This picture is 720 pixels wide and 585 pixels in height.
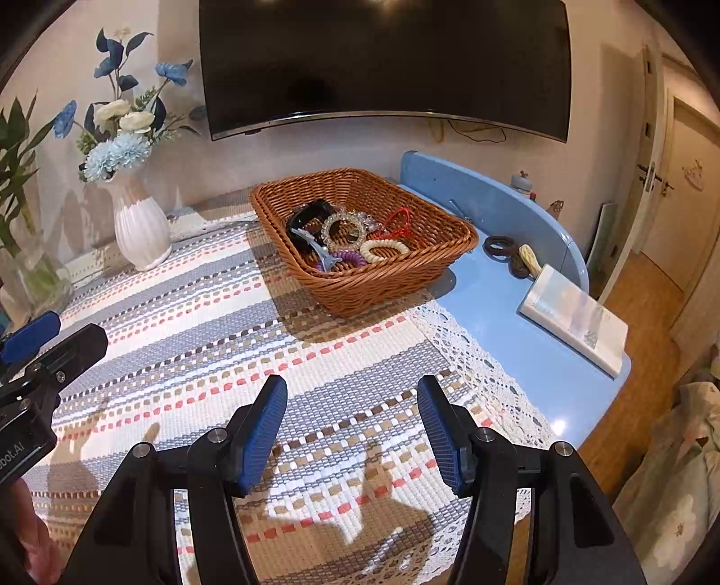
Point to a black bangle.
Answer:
(311, 212)

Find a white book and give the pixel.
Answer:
(576,324)

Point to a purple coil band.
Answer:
(349, 259)

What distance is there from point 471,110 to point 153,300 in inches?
25.97

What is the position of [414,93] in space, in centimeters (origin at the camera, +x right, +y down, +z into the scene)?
(10.5, -37.9, 37.5)

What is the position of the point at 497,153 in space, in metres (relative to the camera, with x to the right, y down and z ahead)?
(0.420, -0.453, 0.644)

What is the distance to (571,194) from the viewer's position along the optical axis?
0.927m

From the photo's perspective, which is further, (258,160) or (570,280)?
(258,160)

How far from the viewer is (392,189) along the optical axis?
1.181ft

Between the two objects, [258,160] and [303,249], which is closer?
[303,249]

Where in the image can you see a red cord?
(398,223)

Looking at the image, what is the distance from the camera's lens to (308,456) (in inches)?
6.68

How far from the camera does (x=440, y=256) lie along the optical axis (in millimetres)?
230

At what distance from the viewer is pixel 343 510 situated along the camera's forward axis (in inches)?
5.55

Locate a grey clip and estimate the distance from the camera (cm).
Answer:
(315, 248), 28.8 cm

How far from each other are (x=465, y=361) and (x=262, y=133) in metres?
0.497

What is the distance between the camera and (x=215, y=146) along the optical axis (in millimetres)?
399

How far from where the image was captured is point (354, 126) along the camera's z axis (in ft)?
1.570

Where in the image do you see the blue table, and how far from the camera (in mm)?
[518, 324], 249 mm

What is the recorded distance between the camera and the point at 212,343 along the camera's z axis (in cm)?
24.6

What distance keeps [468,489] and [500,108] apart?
2.290 feet

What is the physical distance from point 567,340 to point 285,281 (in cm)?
31.8

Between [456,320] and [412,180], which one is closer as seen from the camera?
[456,320]
